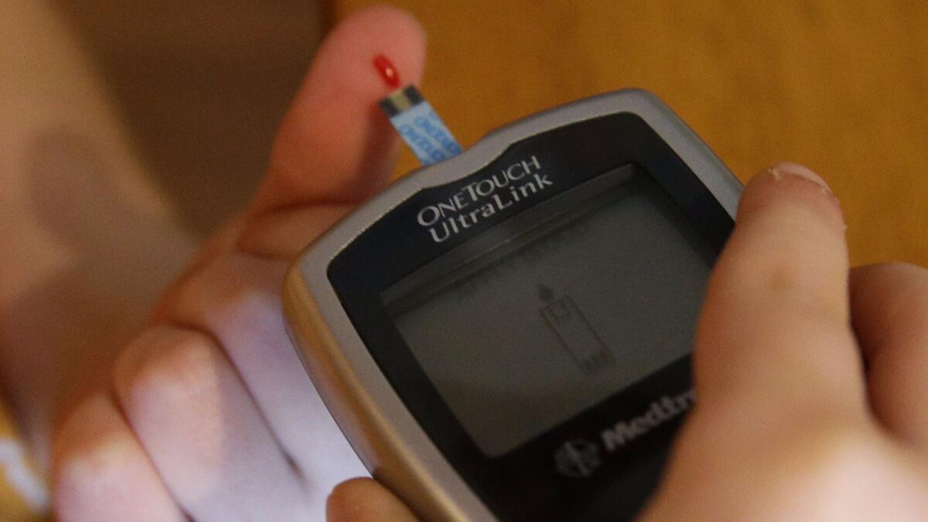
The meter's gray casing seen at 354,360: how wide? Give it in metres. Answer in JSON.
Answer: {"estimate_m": 0.058}
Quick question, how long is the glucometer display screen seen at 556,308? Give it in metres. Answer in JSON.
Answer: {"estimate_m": 0.041}
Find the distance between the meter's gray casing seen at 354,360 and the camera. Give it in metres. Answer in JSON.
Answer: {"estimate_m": 0.178}
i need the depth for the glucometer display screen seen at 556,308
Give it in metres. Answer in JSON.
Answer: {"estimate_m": 0.188}
